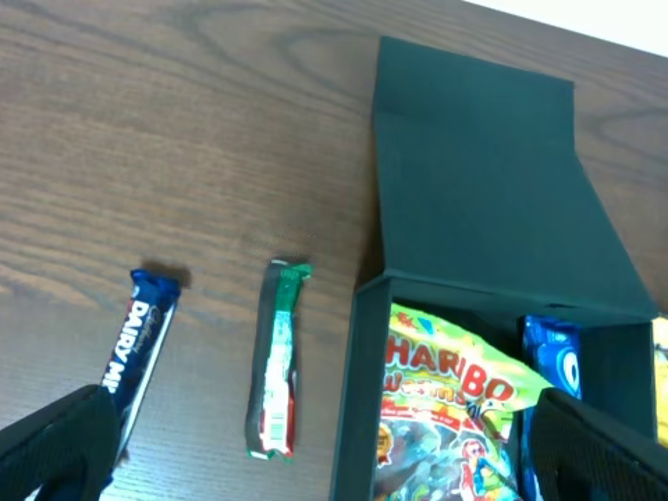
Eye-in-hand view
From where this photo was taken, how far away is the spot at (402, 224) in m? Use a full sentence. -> The range from the camera to the spot at (402, 224) is 0.314 meters.
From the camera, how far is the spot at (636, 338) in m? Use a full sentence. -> The spot at (636, 338) sits 0.328 meters from the camera.
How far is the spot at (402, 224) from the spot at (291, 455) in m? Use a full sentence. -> In the real scene, the spot at (402, 224) and the spot at (291, 455) are separated by 0.174 meters, point to point.
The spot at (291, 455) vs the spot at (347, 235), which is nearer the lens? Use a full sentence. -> For the spot at (291, 455) versus the spot at (347, 235), closer to the camera is the spot at (291, 455).
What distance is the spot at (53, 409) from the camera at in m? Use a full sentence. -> The depth of the spot at (53, 409) is 0.078 meters.
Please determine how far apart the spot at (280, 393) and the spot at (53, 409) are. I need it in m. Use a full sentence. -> Measured point to point, the spot at (280, 393) and the spot at (53, 409) are 0.240 meters apart.
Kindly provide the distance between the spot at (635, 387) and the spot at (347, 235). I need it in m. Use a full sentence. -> Measured in 3D, the distance from the spot at (635, 387) to the spot at (347, 235) is 0.234 meters.
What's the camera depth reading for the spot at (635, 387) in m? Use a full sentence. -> The camera's distance to the spot at (635, 387) comes out to 0.322 meters.
